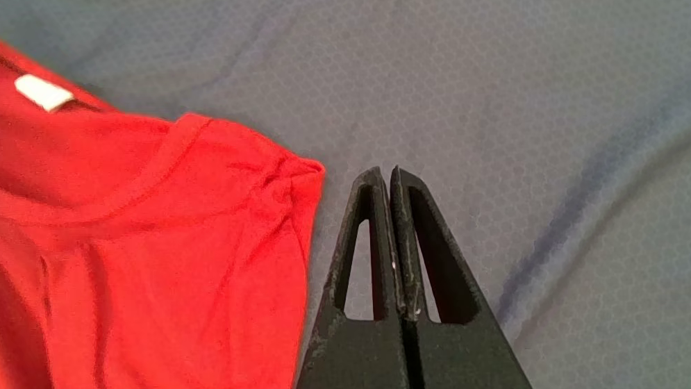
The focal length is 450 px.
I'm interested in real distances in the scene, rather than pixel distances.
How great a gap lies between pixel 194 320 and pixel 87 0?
10.00 inches

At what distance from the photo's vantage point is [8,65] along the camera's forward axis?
0.829 ft

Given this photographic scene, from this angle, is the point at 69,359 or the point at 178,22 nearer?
the point at 69,359

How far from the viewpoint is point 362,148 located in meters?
0.264

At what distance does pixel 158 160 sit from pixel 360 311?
0.142m

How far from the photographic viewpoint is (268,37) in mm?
295

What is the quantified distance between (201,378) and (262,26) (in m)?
0.222

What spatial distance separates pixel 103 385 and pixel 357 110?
20.0cm

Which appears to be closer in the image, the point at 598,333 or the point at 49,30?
the point at 598,333

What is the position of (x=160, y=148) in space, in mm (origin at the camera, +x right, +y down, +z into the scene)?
(-107, -27, 255)

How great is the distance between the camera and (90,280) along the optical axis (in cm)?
23.3

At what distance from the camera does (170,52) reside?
29.7cm

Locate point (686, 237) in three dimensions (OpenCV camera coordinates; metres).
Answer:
(0.185, 0.023, 0.236)

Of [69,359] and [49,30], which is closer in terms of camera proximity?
[69,359]

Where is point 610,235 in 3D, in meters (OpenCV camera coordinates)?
(0.144, 0.022, 0.238)

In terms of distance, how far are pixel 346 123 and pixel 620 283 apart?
17.5 centimetres

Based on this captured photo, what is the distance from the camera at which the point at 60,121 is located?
10.08 inches

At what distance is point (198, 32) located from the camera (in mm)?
302

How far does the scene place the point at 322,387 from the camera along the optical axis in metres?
0.074

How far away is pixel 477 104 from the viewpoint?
0.875 feet

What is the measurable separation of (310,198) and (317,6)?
14.1cm
